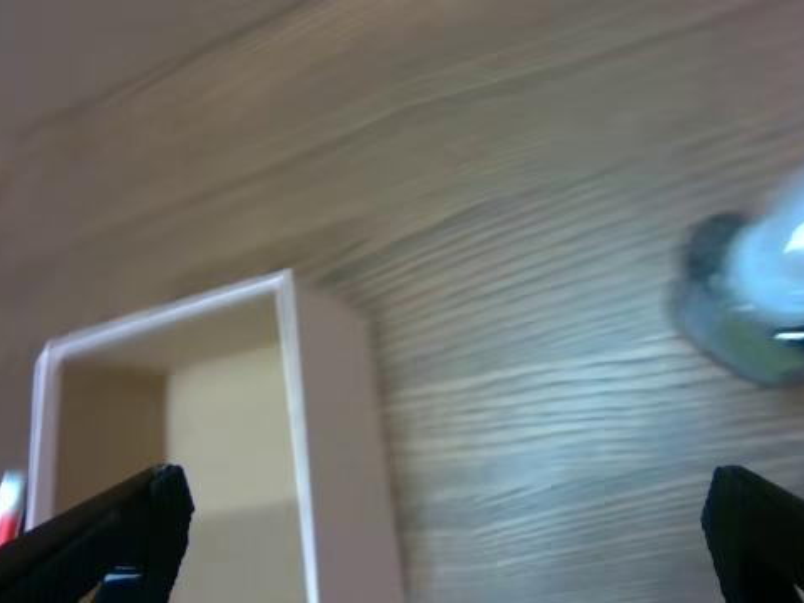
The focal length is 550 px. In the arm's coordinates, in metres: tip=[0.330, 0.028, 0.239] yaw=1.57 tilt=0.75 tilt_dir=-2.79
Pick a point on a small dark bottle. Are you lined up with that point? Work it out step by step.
Small dark bottle: pixel (796, 287)
Where the gripper would land, going straight down: (568, 464)
Gap right in the image: about 0.134 m
Gap up in the image: about 0.099 m
Image right, in the arm's axes = (cos(yaw), sin(yaw)) = (cos(1.57), sin(1.57)) = (0.001, 1.000)
Image up, in the arm's axes = (-sin(yaw), cos(yaw)) = (-1.000, 0.001)
Move = gap right * image right + gap up * image up = 0.134 * (0.001, 1.000) + 0.099 * (-1.000, 0.001) = (-0.099, 0.134) m
Target = tip + move = (0.330, 0.028) + (-0.099, 0.134) = (0.231, 0.162) m
Distance to move = sqrt((-0.099)^2 + 0.134^2) = 0.167 m
Lined up (within 0.02 m)? 0.167 >= 0.02, so no
